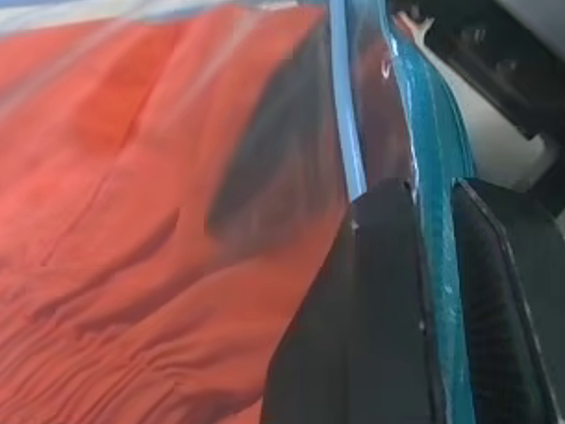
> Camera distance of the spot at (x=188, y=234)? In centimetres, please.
17.1
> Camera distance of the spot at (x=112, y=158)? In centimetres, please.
18.9
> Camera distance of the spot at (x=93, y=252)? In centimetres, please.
17.0
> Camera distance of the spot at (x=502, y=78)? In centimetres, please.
13.1
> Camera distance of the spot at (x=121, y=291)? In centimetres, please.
16.4
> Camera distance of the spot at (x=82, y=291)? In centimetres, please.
16.4
